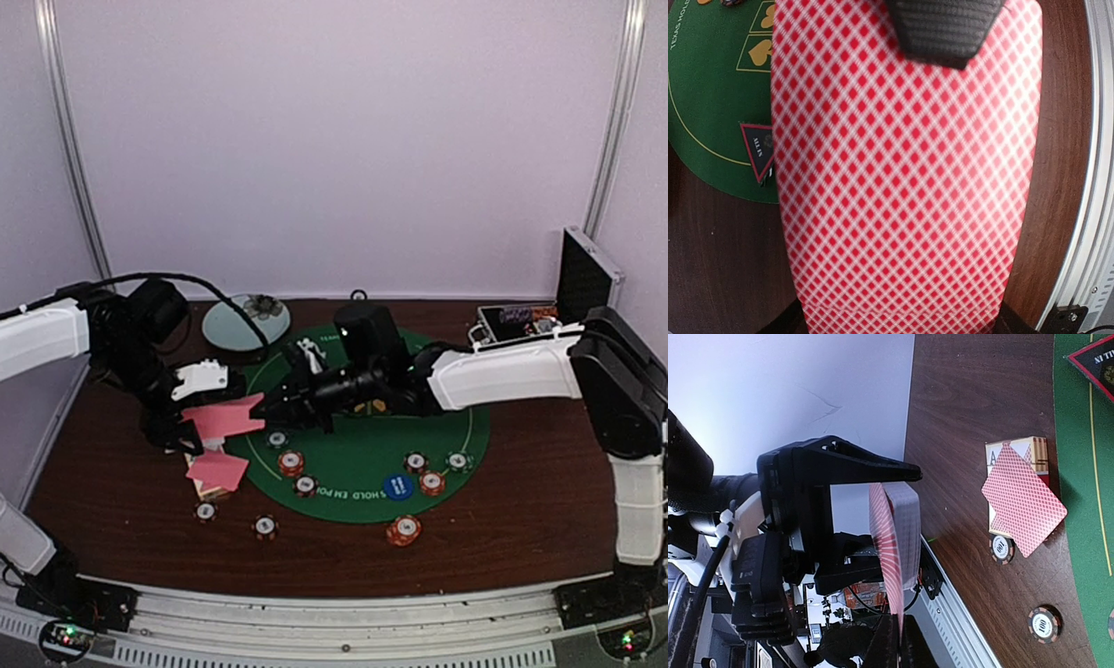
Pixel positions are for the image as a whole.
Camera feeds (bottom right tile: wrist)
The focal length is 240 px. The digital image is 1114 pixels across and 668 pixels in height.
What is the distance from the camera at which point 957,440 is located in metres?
0.314

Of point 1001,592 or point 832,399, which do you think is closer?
point 1001,592

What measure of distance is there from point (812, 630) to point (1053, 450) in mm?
3784

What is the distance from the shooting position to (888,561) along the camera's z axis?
0.133m

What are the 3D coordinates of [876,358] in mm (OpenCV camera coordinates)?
(-39, -297, 435)

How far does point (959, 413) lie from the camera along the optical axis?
0.981 feet

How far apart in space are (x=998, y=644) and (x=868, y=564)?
8.63 inches

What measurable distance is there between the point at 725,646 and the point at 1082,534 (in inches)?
193.97

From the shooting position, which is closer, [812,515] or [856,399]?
[812,515]

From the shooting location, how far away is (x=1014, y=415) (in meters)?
0.205

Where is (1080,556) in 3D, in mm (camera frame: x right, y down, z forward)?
(147, 46, 143)

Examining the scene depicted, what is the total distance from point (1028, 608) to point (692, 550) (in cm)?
34.1

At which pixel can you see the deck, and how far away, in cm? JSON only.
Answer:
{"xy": [894, 536], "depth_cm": 12.4}

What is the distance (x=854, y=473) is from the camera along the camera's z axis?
13.7cm

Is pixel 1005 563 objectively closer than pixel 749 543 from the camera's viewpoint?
No

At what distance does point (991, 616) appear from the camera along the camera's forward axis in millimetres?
261

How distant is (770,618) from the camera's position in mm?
70

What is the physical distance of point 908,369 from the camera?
18.04 inches
